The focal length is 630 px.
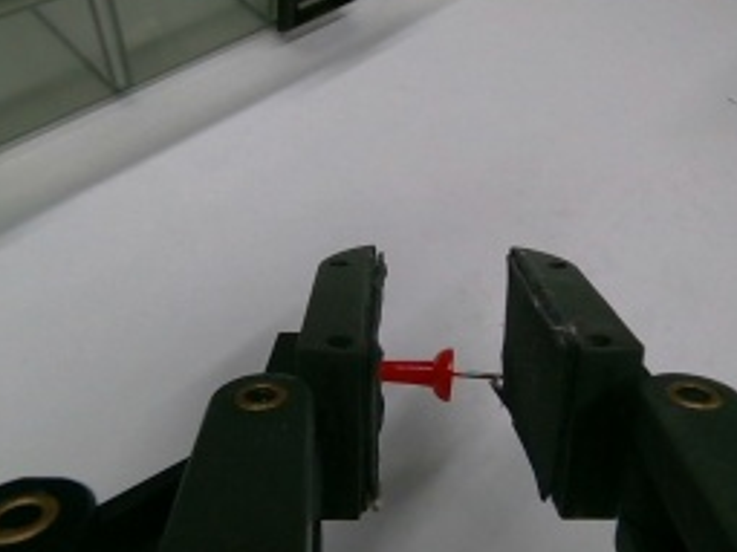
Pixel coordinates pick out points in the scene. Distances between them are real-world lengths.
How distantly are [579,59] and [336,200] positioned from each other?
0.322 ft

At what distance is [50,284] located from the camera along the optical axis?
0.435 ft

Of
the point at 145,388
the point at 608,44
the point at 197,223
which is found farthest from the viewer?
the point at 608,44

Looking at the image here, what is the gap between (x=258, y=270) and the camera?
0.461ft

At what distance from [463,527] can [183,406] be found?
5.8cm

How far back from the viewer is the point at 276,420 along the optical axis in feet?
0.205

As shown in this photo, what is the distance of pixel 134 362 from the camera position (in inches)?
4.95

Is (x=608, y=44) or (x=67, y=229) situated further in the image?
(x=608, y=44)

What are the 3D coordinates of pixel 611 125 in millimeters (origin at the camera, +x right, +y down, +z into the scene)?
(71, -44, 181)

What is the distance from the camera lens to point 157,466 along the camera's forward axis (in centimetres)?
11.5

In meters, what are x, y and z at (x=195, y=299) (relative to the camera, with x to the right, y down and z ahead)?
(-0.036, 0.005, 0.135)

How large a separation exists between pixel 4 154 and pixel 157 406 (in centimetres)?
7.3

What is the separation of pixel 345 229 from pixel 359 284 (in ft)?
0.212

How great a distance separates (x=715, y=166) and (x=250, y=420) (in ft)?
0.550

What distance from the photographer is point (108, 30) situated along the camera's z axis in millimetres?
146

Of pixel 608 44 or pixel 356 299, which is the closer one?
pixel 356 299

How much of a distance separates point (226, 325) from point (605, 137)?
11.9 cm

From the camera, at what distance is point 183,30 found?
6.33 inches

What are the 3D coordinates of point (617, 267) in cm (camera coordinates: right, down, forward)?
(6.2, -0.2, 15.4)

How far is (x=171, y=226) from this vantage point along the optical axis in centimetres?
14.4

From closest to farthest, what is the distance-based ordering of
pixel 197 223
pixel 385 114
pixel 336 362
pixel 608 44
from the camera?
pixel 336 362 → pixel 197 223 → pixel 385 114 → pixel 608 44

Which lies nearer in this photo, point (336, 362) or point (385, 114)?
point (336, 362)

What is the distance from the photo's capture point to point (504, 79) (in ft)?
0.610
